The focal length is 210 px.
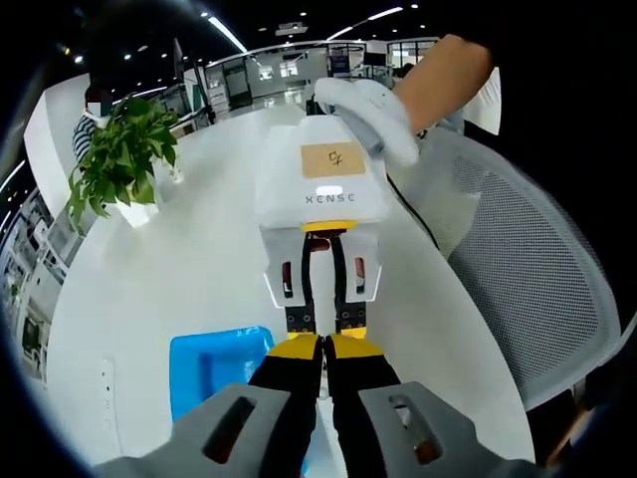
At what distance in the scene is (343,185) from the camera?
0.080 metres

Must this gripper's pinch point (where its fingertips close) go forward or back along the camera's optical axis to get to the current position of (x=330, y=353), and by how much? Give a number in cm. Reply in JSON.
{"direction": "back", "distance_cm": 2.5}

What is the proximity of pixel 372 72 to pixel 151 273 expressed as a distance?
18.857 feet

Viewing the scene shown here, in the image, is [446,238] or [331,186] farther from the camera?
[446,238]

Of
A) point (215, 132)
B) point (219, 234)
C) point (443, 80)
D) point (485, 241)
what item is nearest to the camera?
point (443, 80)

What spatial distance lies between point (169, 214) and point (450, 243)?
24.99 inches

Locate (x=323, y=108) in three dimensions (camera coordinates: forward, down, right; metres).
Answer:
(0.092, -0.067, 0.001)

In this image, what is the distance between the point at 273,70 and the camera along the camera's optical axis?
13.994 feet

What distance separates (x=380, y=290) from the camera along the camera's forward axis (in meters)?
0.253

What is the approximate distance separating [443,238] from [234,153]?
2.282 feet

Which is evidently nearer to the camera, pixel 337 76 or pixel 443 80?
pixel 443 80

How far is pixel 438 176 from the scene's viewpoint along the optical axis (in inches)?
12.28

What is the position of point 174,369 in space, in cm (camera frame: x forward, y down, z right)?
(14.6, 13.6, -15.4)

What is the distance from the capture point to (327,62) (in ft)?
13.537

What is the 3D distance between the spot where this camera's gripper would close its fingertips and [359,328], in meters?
0.046

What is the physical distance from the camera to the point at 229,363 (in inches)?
7.70

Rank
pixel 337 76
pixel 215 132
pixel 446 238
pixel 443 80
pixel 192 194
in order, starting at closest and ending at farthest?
pixel 443 80 → pixel 446 238 → pixel 192 194 → pixel 215 132 → pixel 337 76

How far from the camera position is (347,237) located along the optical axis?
14.8 cm

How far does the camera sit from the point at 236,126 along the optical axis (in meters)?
1.030

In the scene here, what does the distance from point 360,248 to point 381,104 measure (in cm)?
9.9

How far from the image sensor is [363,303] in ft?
0.499

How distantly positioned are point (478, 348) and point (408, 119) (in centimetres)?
25.4

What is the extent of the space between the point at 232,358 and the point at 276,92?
6.371 meters

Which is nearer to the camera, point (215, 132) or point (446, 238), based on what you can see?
point (446, 238)

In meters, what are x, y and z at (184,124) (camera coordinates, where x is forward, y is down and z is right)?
(2.122, -1.585, -1.910)

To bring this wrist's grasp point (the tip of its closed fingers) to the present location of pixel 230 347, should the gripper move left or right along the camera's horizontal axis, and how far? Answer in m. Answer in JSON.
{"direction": "left", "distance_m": 0.104}

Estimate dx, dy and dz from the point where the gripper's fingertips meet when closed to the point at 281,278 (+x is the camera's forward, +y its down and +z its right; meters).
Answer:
(0.034, -0.030, -0.034)
